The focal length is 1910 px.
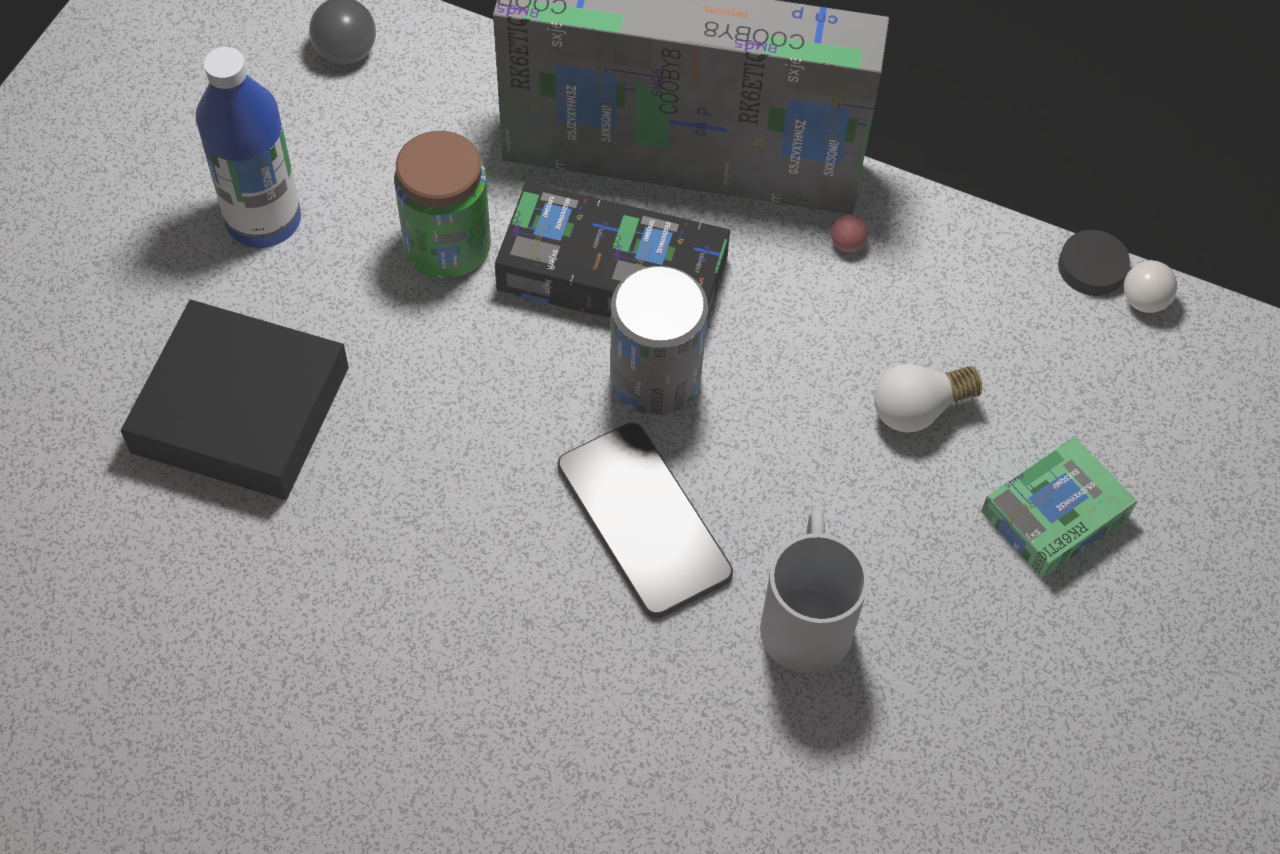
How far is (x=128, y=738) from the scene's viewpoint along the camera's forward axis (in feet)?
4.545

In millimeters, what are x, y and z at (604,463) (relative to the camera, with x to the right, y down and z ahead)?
(-28, 29, 1497)

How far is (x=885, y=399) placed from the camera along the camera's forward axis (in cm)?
149.3

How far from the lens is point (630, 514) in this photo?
147.5cm

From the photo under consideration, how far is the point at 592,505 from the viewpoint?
1478mm

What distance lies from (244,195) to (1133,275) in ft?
2.384

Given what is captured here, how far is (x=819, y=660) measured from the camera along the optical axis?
1401 millimetres

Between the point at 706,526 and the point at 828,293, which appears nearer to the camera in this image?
the point at 706,526

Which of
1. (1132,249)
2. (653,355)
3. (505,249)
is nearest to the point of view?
(653,355)

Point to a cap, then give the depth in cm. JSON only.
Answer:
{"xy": [1093, 262], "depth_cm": 159.4}

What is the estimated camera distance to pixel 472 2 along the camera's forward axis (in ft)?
9.303

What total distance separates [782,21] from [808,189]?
0.554ft

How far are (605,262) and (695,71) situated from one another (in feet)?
0.556

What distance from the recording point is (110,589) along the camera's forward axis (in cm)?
144.3

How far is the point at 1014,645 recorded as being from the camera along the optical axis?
1.436 m

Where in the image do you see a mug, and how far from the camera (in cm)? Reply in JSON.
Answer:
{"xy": [813, 591], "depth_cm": 145.1}

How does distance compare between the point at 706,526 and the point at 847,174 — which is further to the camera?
the point at 847,174

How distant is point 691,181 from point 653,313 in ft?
0.736

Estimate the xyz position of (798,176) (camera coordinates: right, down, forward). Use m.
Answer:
(0.133, -0.210, 1.599)
